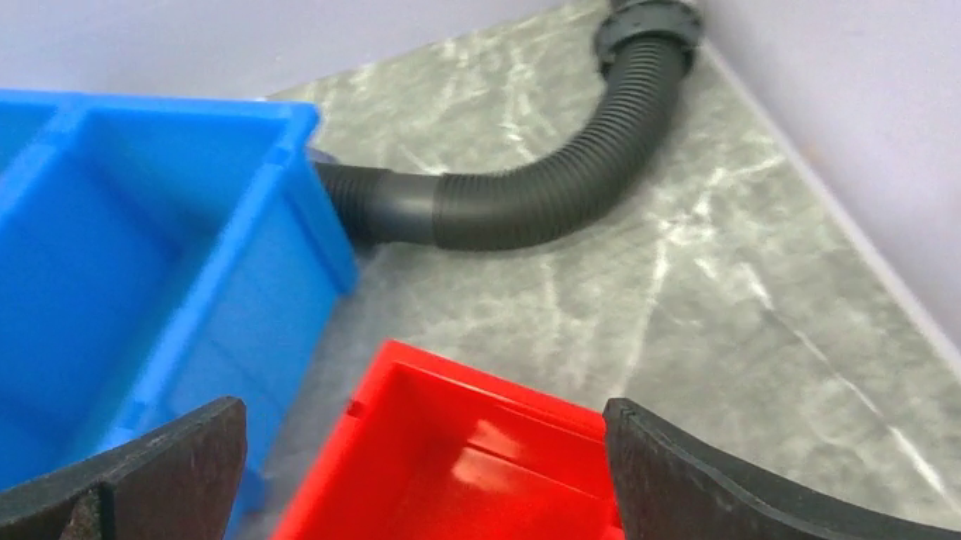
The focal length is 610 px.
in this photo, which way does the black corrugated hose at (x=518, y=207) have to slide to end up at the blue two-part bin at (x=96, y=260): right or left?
left
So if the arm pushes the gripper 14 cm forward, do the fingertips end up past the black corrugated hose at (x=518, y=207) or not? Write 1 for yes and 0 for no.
0
